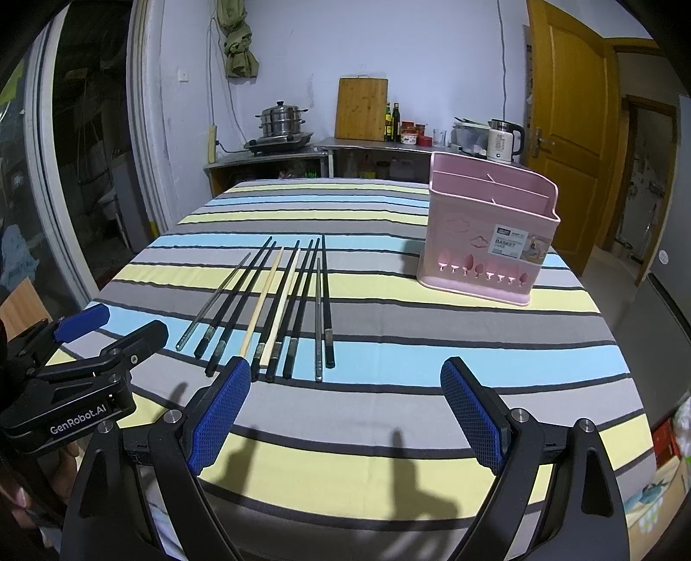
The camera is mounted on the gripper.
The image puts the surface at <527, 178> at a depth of 0.258 metres.
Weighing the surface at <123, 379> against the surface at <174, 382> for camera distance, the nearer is the surface at <123, 379>.
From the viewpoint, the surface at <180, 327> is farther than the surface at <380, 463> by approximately 0.104 metres.
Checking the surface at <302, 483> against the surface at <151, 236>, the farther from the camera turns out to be the surface at <151, 236>.
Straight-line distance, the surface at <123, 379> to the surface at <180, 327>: 0.168 metres.
